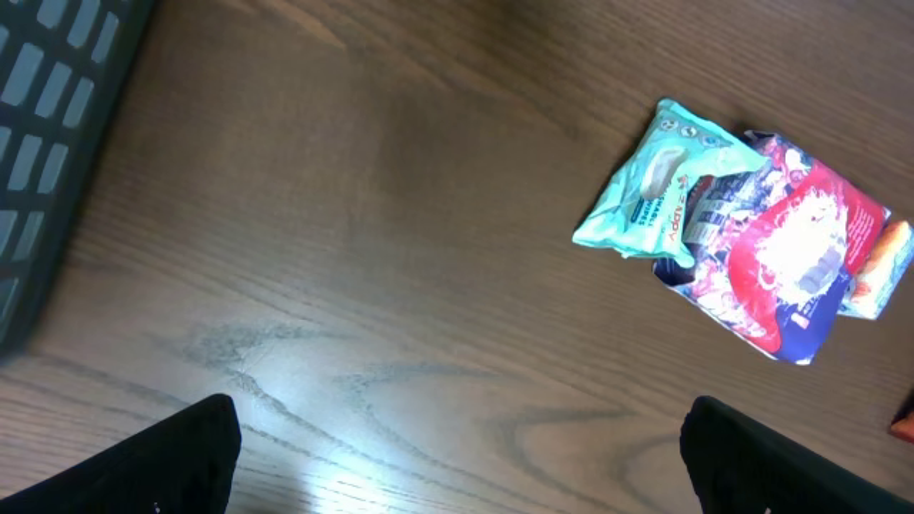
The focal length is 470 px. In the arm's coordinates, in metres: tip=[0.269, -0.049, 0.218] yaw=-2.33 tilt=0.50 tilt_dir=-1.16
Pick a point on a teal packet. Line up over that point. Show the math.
Teal packet: at (687, 150)
Going straight down, the gripper lands at: (389, 306)
Gap right in the picture: about 0.191 m
Gap up in the picture: about 0.107 m
Picture right, in the arm's axes = (cos(yaw), sin(yaw)) = (cos(-2.33), sin(-2.33)) = (-0.688, -0.725)
Picture up, in the arm's axes = (-sin(yaw), cos(yaw)) = (0.725, -0.688)
Move = gap right * picture right + gap up * picture up = 0.191 * (-0.688, -0.725) + 0.107 * (0.725, -0.688) = (-0.054, -0.212) m
Target = tip + move = (0.269, -0.049) + (-0.054, -0.212) = (0.215, -0.261) m
Length of the move = sqrt((-0.054)^2 + (-0.212)^2) = 0.219 m
Lined up before the move (within 0.02 m)? 0.219 >= 0.02, so no
